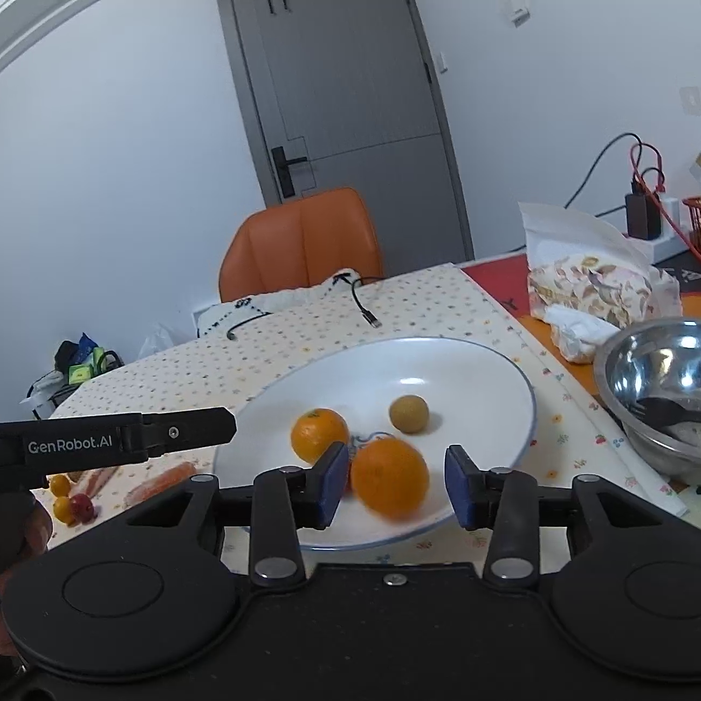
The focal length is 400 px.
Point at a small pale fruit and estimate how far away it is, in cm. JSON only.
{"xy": [409, 412], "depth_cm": 27.1}
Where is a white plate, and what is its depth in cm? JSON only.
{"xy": [480, 400], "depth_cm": 27.2}
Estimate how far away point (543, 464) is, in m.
0.225
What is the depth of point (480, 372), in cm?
28.3
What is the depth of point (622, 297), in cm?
29.5
